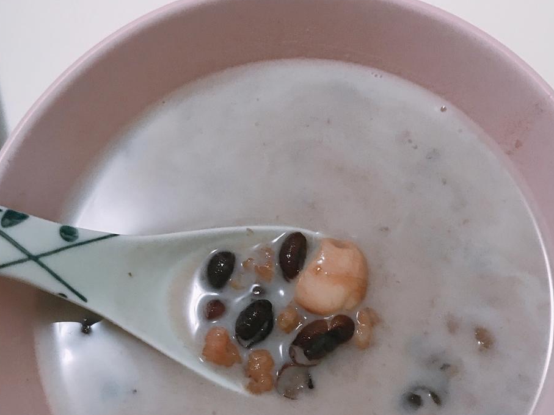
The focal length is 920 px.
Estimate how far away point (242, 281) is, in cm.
22.1
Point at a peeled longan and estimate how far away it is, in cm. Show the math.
Position in the image: (333, 279)
Endpoints: (308, 311), (357, 246)
Size in pixels = √((357 - 308)² + (311 - 246)²) = 81 px
Real size ≈ 1.9 cm
Distance from the camera = focal length × real size / size in pixels = 920 × 1.9 / 81 = 21.6 cm
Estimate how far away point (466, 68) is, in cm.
21.1
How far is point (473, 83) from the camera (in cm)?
21.4
